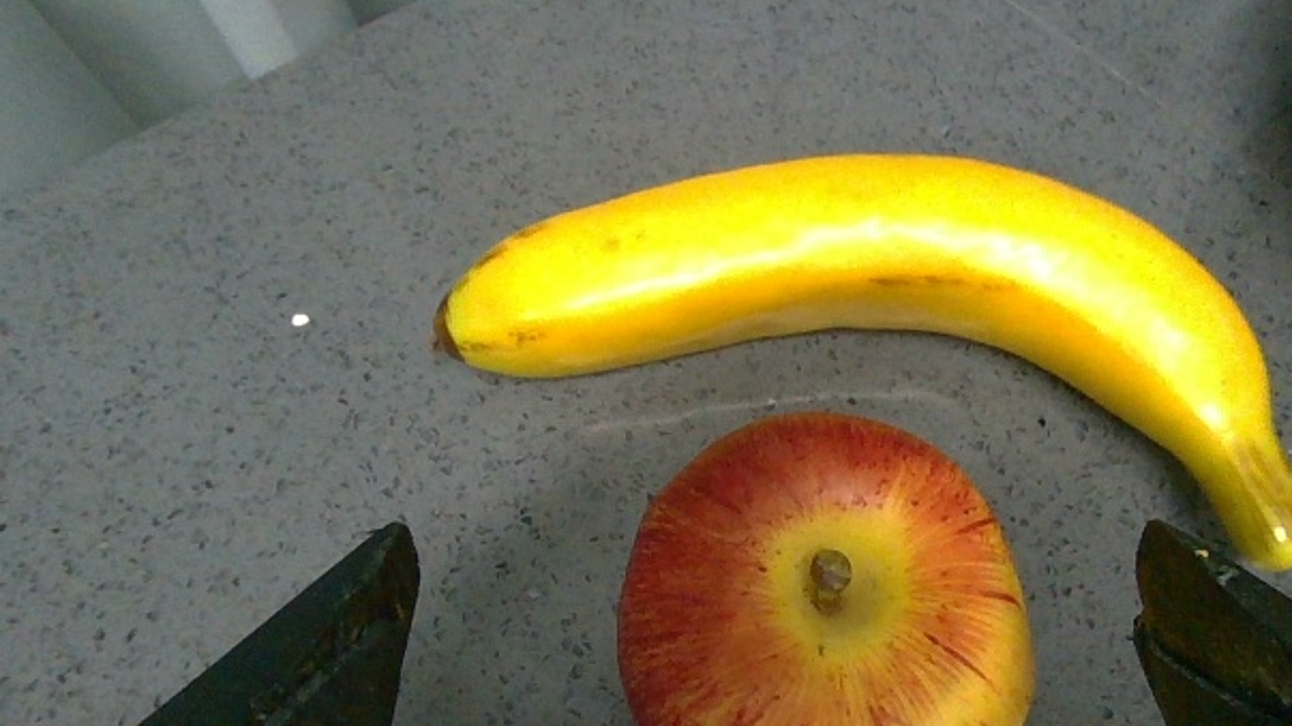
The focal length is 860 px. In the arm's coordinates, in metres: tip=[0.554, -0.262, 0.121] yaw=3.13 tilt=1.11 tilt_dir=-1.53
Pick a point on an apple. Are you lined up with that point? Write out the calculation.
Apple: at (825, 649)
Where the gripper would land if lowered vertically: (757, 610)
Error right in the picture ≈ 0.009 m
Error up in the picture ≈ -0.005 m
Picture right, in the arm's axes = (cos(yaw), sin(yaw)) = (cos(3.13), sin(3.13)) = (-1.000, 0.012)
Picture up, in the arm's axes = (-sin(yaw), cos(yaw)) = (-0.012, -1.000)
Move = error right * picture right + error up * picture up = 0.009 * (-1.000, 0.012) + (-0.005) * (-0.012, -1.000) = (-0.009, 0.005) m
Goal = tip + move = (0.554, -0.262) + (-0.009, 0.005) = (0.545, -0.257) m
Length of the move = sqrt((-0.009)^2 + 0.005^2) = 0.010 m
Lined up (within 0.02 m)? 0.010 < 0.02, so yes
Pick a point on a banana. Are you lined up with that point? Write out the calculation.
Banana: at (1001, 258)
Where the gripper would land if lowered vertically: (757, 610)
Error right in the picture ≈ 0.056 m
Error up in the picture ≈ 0.084 m
Picture right, in the arm's axes = (cos(yaw), sin(yaw)) = (cos(3.13), sin(3.13)) = (-1.000, 0.012)
Picture up, in the arm's axes = (-sin(yaw), cos(yaw)) = (-0.012, -1.000)
Move = error right * picture right + error up * picture up = 0.056 * (-1.000, 0.012) + 0.084 * (-0.012, -1.000) = (-0.057, -0.083) m
Goal = tip + move = (0.554, -0.262) + (-0.057, -0.083) = (0.497, -0.345) m
Length of the move = sqrt((-0.057)^2 + (-0.083)^2) = 0.101 m
Lined up (within 0.02 m)? 0.101 >= 0.02, so no
